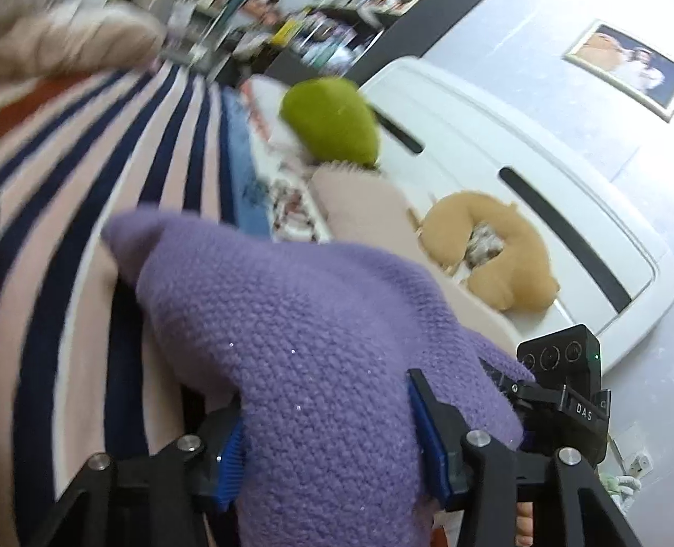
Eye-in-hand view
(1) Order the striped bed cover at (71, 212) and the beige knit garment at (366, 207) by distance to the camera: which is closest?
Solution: striped bed cover
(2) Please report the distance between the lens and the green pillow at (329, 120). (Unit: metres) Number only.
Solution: 0.847
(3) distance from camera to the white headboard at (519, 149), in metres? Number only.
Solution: 0.840
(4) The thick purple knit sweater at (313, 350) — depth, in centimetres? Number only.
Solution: 10.2
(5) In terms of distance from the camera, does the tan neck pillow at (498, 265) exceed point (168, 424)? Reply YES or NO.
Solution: YES
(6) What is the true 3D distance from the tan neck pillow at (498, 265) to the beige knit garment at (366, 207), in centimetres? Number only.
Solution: 34.6
